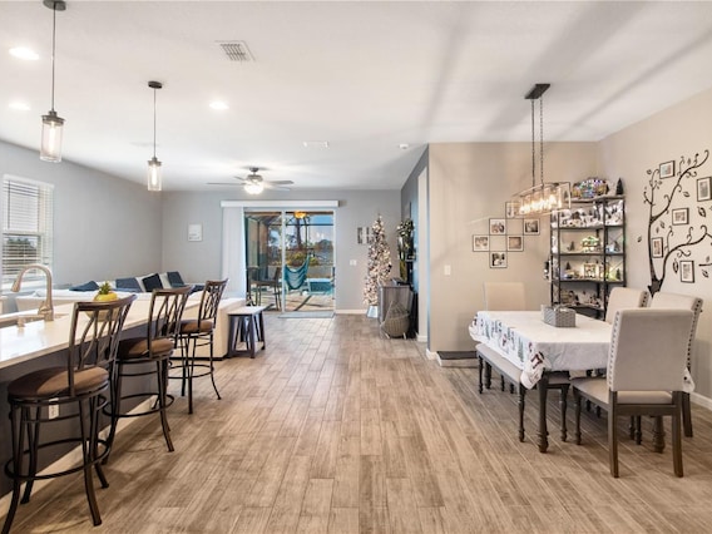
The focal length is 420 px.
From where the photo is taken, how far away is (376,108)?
4.11m

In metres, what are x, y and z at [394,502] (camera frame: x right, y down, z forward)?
(0.21, 1.28, 2.30)

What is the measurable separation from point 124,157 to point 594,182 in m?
6.21

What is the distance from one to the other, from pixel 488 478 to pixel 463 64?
2.88 meters

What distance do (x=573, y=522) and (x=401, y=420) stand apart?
4.70 ft

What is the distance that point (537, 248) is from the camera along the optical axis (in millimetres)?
5344

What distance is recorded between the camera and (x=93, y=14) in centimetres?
255

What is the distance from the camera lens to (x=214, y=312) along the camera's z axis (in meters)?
3.99

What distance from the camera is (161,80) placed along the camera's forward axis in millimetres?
3463

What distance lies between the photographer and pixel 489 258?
536 cm

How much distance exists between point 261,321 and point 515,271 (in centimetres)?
344

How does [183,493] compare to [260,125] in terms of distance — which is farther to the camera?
[260,125]

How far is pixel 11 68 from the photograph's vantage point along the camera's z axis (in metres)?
3.23

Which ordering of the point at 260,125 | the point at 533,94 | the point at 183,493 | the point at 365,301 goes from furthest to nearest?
the point at 365,301 > the point at 260,125 > the point at 533,94 > the point at 183,493

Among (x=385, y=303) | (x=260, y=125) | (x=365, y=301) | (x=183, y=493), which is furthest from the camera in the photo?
(x=365, y=301)

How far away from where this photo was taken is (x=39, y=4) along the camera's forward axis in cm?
246

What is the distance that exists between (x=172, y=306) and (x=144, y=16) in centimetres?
199

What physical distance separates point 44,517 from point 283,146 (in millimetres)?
4439

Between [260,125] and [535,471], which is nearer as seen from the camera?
[535,471]

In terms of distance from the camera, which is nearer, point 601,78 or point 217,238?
point 601,78

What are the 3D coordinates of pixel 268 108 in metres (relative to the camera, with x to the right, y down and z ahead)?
(-0.85, -1.55, 4.10)

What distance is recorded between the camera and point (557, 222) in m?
5.04

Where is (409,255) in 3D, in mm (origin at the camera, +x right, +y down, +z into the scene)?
(911, -203, 7229)
